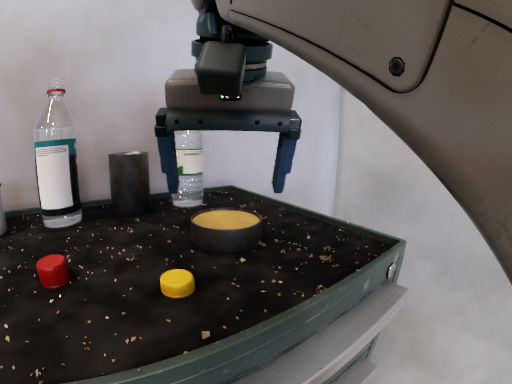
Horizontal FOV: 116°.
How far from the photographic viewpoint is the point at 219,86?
4.97 inches

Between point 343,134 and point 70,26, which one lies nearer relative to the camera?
point 70,26

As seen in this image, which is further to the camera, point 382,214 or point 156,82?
point 382,214

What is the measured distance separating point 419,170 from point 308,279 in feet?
2.093

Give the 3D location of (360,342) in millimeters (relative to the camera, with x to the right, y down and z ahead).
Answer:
(95, 136, 187)

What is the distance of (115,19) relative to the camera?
1.306 feet

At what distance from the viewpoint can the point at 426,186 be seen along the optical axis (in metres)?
0.648

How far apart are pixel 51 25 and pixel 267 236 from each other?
1.960 ft

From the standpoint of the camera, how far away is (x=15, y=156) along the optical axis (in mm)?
338

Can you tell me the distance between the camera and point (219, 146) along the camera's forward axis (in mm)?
620

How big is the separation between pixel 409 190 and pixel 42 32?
105.0 centimetres

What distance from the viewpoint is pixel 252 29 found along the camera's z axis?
0.100 metres

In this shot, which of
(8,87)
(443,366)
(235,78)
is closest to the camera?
(235,78)

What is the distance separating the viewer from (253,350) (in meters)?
0.152

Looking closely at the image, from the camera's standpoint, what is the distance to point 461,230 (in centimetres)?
56.0

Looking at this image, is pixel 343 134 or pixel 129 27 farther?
pixel 343 134

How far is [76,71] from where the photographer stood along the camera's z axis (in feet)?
1.254

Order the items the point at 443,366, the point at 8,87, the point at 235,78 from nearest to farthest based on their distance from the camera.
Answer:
the point at 235,78
the point at 8,87
the point at 443,366

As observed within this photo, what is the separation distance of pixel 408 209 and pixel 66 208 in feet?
2.869

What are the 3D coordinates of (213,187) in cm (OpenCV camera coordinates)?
(-10.6, -1.1, 62.2)

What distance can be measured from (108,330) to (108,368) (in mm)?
38

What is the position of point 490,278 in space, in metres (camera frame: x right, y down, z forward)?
(0.678, 0.250, 0.475)

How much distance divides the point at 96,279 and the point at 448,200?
0.822 metres
